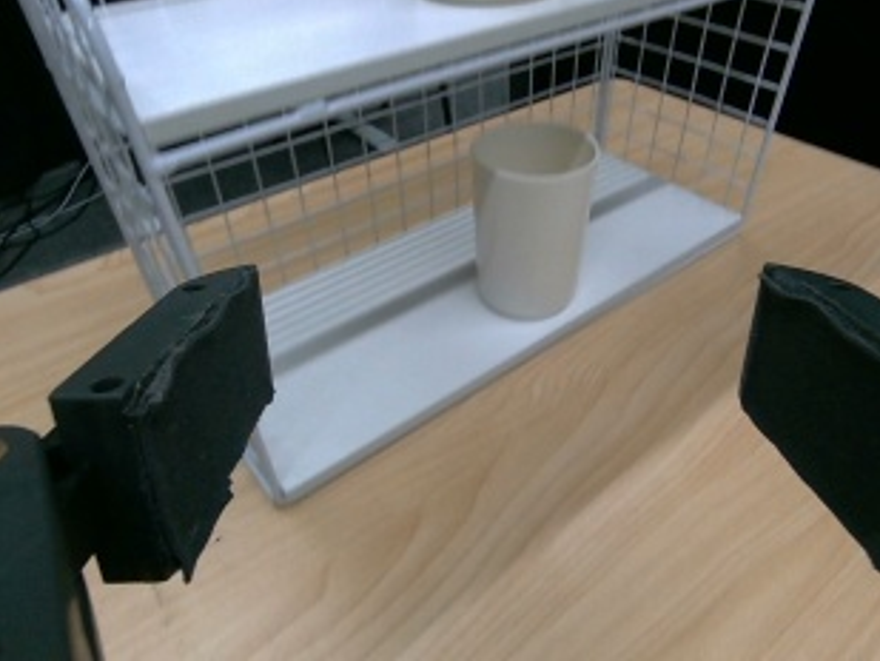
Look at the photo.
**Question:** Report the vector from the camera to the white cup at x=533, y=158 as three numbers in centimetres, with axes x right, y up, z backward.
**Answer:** 4.3, 10.0, -38.2

